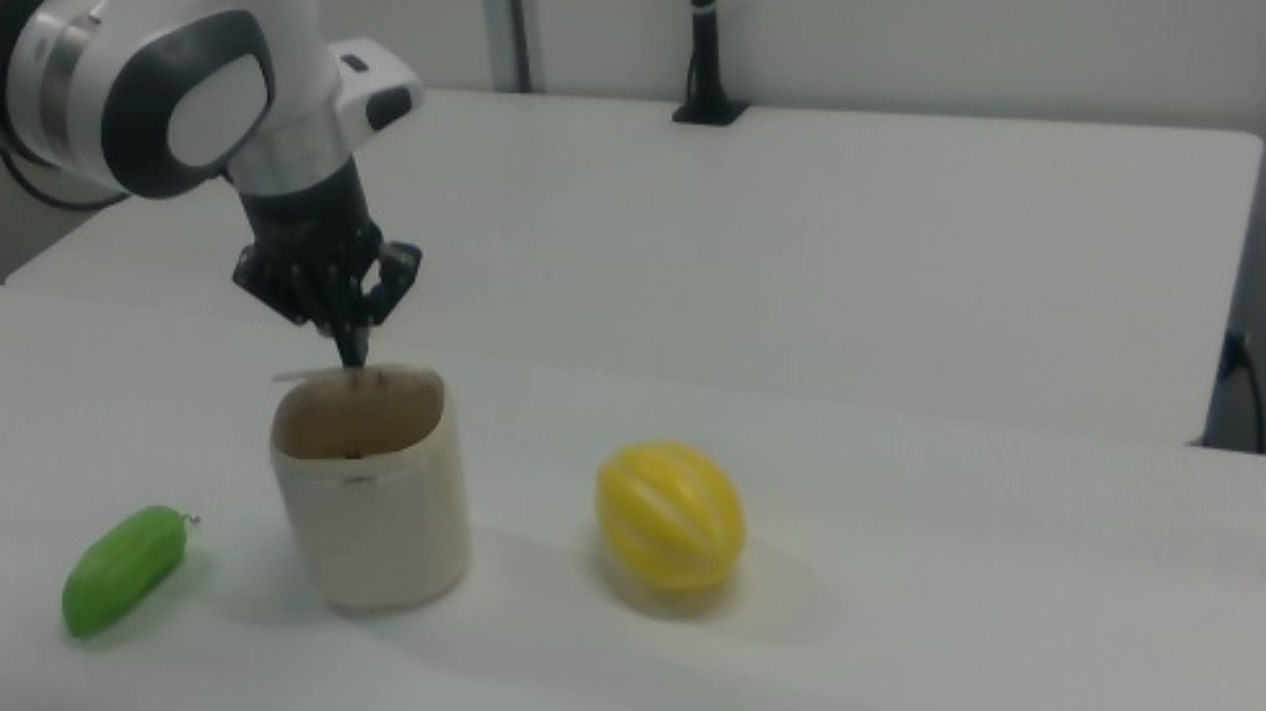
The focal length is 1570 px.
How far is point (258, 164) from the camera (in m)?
0.912
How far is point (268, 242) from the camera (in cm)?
97.4
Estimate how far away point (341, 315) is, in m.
1.045
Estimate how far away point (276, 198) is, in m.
0.945
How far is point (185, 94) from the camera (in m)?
0.799
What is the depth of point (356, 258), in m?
1.003
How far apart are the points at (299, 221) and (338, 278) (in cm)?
6.5
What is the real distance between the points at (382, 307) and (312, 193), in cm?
11.4
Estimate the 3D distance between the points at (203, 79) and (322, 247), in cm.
18.4
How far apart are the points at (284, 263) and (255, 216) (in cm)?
6.3
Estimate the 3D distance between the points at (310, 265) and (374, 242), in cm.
4.6
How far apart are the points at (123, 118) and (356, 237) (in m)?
0.225
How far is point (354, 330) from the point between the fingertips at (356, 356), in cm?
3.4
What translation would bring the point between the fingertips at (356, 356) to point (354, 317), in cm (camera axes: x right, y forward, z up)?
0.2, -4.8, 2.3
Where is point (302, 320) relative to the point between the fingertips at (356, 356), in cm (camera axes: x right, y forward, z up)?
-3.3, -3.7, 2.3
